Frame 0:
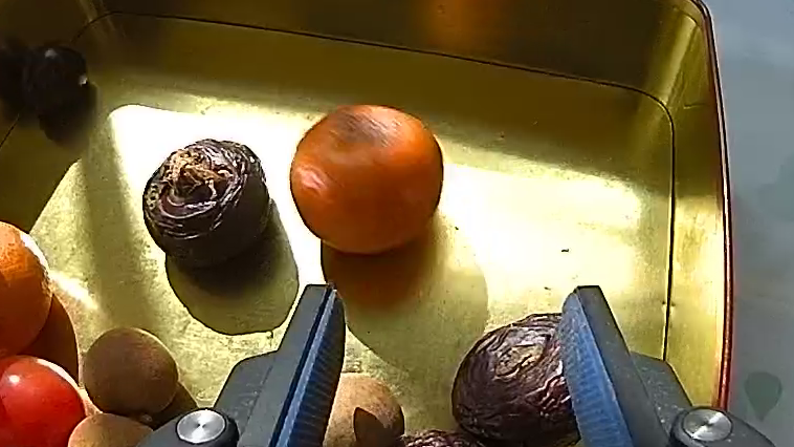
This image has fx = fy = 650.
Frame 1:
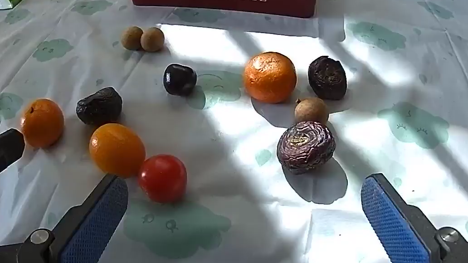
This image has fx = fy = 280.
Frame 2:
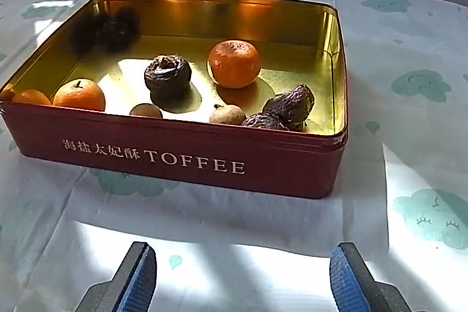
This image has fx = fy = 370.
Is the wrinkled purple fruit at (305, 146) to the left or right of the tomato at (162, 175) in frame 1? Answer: Right.
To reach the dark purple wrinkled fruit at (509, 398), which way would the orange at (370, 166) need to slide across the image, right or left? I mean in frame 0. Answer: Right.
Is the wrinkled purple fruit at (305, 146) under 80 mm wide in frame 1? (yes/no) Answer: Yes.
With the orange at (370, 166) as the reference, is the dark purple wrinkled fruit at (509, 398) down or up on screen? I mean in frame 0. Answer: Down.
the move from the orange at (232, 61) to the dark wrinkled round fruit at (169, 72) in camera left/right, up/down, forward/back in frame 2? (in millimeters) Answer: Left 48 mm; down 9 mm; back 5 mm.
